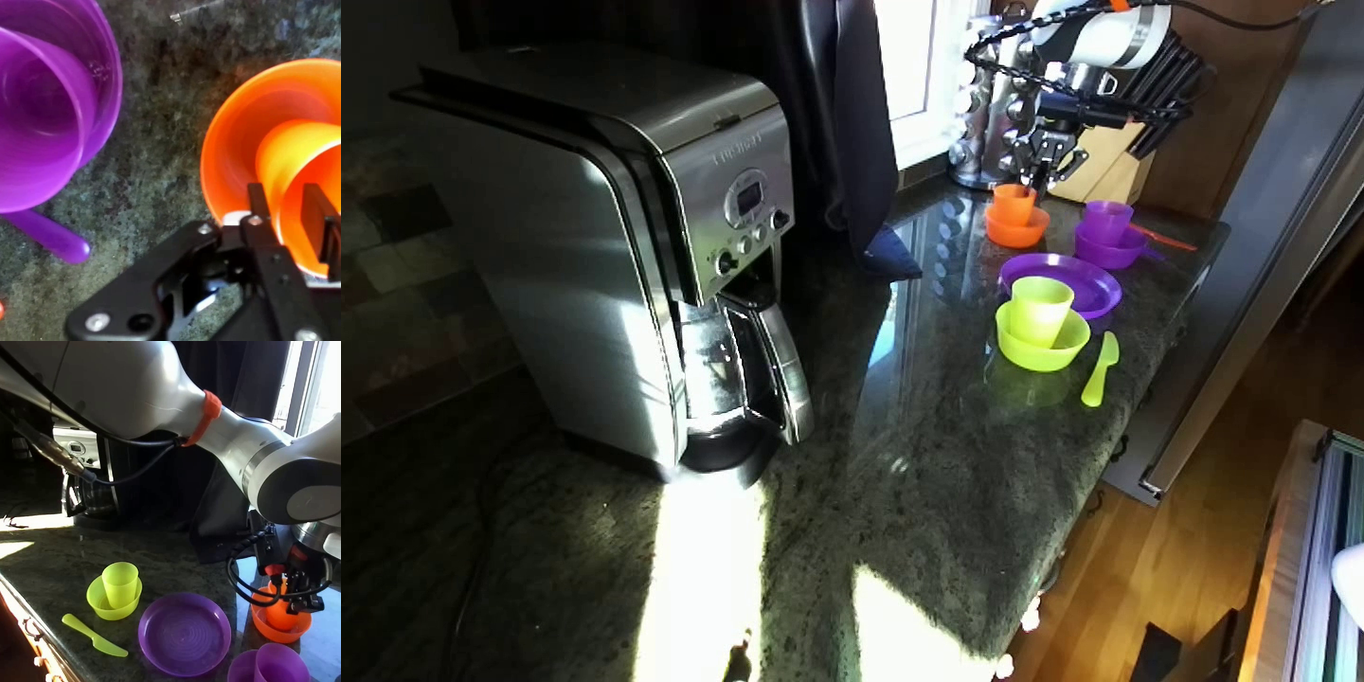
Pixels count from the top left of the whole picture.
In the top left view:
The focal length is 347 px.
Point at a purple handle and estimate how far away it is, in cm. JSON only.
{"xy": [51, 237], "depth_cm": 24.2}
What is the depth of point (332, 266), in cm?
13.3
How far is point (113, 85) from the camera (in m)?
0.195
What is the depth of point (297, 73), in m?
0.198
